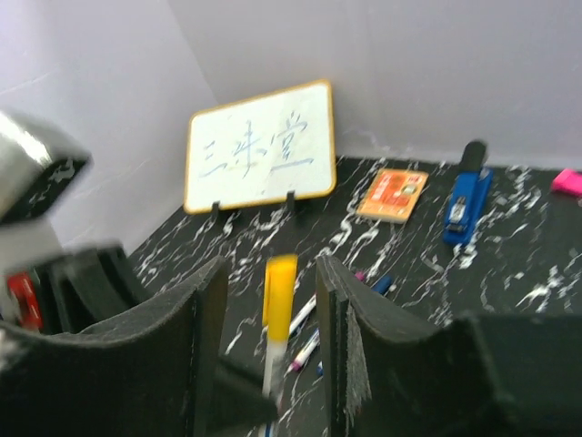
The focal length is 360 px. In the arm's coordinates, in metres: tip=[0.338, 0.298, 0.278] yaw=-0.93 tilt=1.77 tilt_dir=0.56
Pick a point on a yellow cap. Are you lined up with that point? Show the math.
Yellow cap: at (279, 289)
Spot straight below the gripper: below the image
Gap right in the image ≈ -0.006 m
Gap up in the image ≈ 0.006 m
Image right, in the arm's axes = (cos(yaw), sin(yaw)) = (cos(-0.93), sin(-0.93)) = (0.598, -0.802)
Image up, in the arm's axes = (-sin(yaw), cos(yaw)) = (0.802, 0.598)
Move = gap right × image right + gap up × image up = -0.006 × (0.598, -0.802) + 0.006 × (0.802, 0.598) = (0.001, 0.008) m
Goal = tip + move = (0.338, 0.298) + (0.001, 0.008) = (0.339, 0.306) m
Length of the move = √(0.001² + 0.008²) = 0.008 m
Lined up (within 0.02 m)? 0.008 < 0.02, so yes
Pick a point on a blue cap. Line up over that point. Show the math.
Blue cap: at (382, 284)
Spot straight below the gripper: below the image
Gap right in the image ≈ 0.036 m
Gap up in the image ≈ 0.183 m
Image right, in the arm's axes = (cos(yaw), sin(yaw)) = (cos(-0.93), sin(-0.93)) = (0.598, -0.802)
Image up, in the arm's axes = (-sin(yaw), cos(yaw)) = (0.802, 0.598)
Move = gap right × image right + gap up × image up = 0.036 × (0.598, -0.802) + 0.183 × (0.802, 0.598) = (0.168, 0.081) m
Goal = tip + move = (0.338, 0.298) + (0.168, 0.081) = (0.506, 0.379) m
Length of the move = √(0.168² + 0.081²) = 0.187 m
Lined up before the move (within 0.02 m)? 0.187 ≥ 0.02, so no
